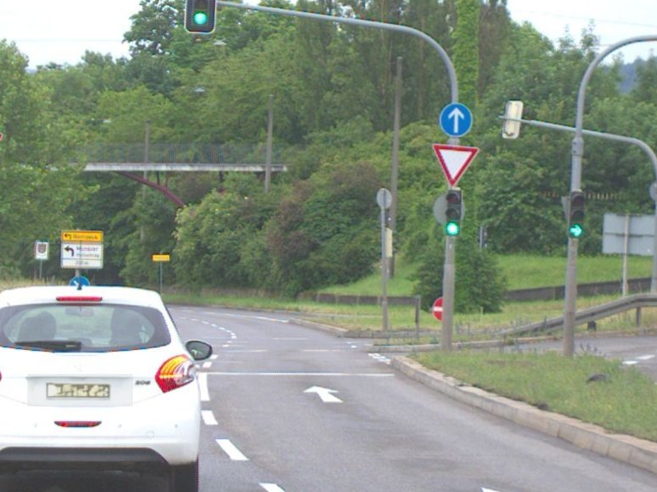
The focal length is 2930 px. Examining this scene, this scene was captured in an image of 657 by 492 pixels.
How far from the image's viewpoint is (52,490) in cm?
2006

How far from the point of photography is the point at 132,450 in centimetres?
1893

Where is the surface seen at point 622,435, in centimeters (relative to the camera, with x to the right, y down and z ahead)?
(265, 170, 2656)

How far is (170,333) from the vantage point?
62.6 feet

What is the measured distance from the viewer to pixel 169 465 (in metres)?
19.4

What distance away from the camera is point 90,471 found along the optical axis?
19.7m

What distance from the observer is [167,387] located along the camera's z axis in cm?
1908

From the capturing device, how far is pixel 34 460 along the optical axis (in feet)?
62.1

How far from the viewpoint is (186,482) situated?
21355mm

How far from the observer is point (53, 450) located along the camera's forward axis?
1892 centimetres
